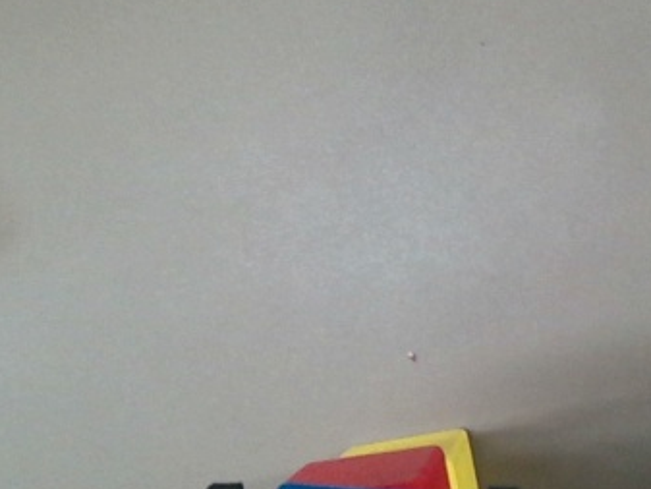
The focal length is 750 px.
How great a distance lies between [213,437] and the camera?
321mm

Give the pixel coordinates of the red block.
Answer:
[375,476]

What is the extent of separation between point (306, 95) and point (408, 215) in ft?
0.22

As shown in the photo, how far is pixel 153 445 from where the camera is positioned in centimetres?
32.9

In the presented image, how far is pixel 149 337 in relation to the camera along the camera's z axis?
0.33 metres

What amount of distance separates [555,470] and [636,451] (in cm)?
3.1

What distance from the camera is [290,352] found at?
0.31 metres

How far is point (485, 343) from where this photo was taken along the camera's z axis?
28.8 centimetres

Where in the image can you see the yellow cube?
[451, 455]

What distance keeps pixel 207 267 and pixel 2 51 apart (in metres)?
0.14

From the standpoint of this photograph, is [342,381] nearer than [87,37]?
Yes

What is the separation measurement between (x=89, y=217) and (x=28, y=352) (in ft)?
0.22

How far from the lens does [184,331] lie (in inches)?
12.86

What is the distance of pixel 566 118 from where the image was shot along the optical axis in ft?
0.92

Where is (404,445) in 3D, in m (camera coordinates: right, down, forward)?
(0.031, 0.078, 0.287)

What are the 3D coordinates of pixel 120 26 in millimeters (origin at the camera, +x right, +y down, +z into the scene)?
(-88, -96, 341)

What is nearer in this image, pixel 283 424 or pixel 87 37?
pixel 283 424

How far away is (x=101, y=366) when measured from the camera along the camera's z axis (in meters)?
0.34
